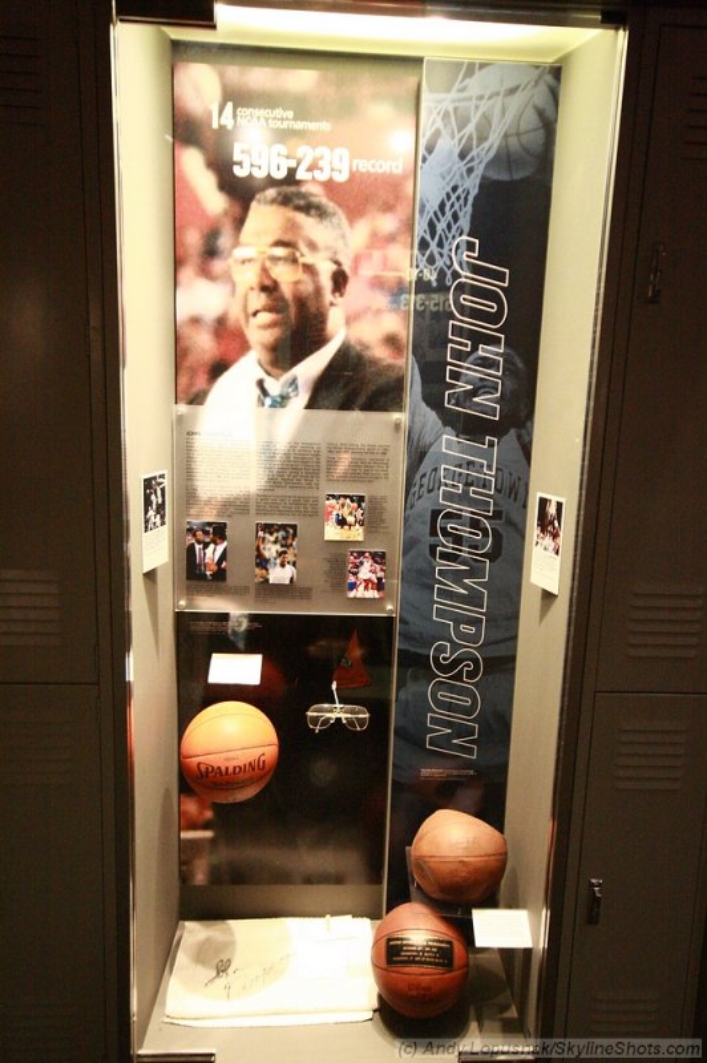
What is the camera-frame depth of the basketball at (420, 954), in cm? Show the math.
Opposite edges: (418, 903), (418, 1020)
True span across the line of sight ≈ 32.6 cm
Span in the image = 1020 - 903 = 117 px
Focal length ≈ 740 px
Depth = focal length × true span / span in the image = 740 × 32.6 / 117 = 206.2 cm
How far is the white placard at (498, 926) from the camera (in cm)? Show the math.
Opposite edges: (472, 929), (531, 929)
True span across the line of sight ≈ 16.4 cm
Span in the image = 531 - 472 = 59 px
Depth = focal length × true span / span in the image = 740 × 16.4 / 59 = 205.7 cm
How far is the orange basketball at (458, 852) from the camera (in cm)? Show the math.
Opposite edges: (408, 857), (507, 857)
True span across the line of sight ≈ 28.3 cm
Span in the image = 507 - 408 = 99 px
Depth = focal length × true span / span in the image = 740 × 28.3 / 99 = 211.5 cm
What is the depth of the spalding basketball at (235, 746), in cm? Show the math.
Opposite edges: (230, 700), (229, 803)
True span across the line of sight ≈ 29.0 cm
Span in the image = √((230 - 229)² + (803 - 700)²) = 103 px
Depth = focal length × true span / span in the image = 740 × 29.0 / 103 = 208.3 cm
